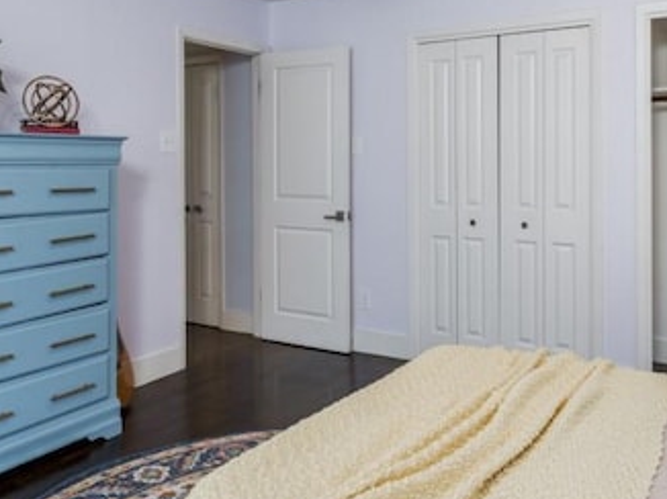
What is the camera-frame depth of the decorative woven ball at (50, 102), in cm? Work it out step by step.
Opposite edges: (21, 100), (79, 100)
Physical size parallel to the image plane: about 28.1 cm
Size in the image = 79 - 21 = 58 px
Focal length: about 660 px
Depth = focal length * physical size / size in the image = 660 * 28.1 / 58 = 319.8 cm
